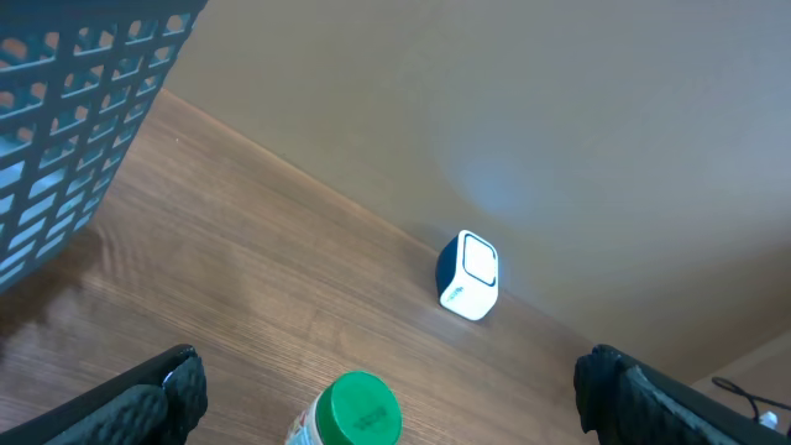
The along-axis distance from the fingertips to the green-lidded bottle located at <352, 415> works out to 74 mm.
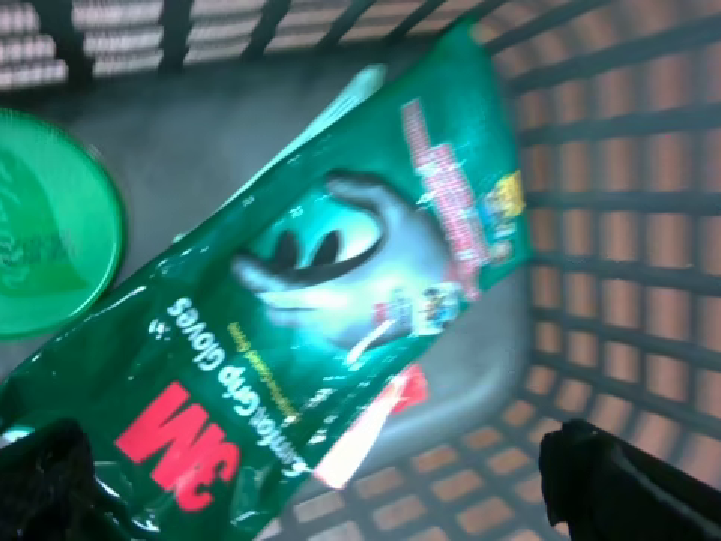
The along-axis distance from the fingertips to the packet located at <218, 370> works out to 81 mm.
